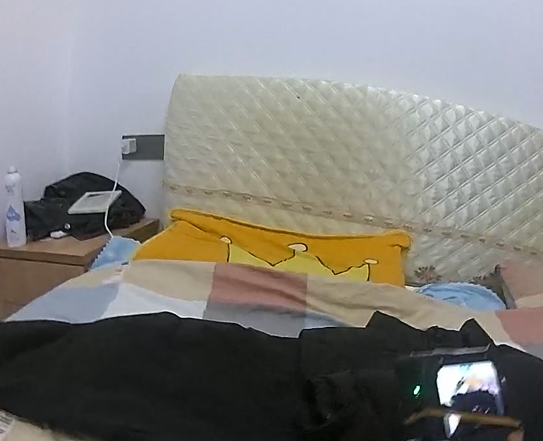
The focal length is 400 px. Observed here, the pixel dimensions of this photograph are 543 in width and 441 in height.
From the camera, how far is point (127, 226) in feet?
3.87

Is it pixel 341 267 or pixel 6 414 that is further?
pixel 341 267

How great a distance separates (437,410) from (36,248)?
105.0 cm

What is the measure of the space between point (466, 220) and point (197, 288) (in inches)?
28.76

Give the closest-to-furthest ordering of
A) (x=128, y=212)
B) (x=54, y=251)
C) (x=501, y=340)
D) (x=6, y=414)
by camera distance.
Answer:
(x=6, y=414) → (x=501, y=340) → (x=54, y=251) → (x=128, y=212)

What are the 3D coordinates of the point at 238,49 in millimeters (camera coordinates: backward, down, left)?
(-1135, -529, 93)

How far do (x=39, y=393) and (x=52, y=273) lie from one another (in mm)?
622

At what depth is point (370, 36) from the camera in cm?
105.5

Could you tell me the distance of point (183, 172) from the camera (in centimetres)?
112.5

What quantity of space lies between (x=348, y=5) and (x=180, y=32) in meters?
0.51

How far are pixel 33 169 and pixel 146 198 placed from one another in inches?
16.14

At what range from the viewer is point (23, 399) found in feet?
1.17

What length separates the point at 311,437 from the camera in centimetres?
34.4

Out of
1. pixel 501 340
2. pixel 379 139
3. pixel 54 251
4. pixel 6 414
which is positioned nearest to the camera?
pixel 6 414

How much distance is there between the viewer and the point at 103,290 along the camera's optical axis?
2.338 feet

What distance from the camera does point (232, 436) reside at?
33.9cm

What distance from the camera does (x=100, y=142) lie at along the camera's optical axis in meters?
1.29

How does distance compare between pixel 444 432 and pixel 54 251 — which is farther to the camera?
pixel 54 251

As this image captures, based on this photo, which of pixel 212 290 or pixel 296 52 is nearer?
pixel 212 290

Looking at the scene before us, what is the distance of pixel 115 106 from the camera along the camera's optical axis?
4.104 ft

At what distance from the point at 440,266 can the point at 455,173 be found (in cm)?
25.8

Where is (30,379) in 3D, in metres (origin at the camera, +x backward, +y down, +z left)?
(-0.379, 0.170, 0.287)

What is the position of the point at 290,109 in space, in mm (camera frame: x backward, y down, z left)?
(-1053, -305, -52)
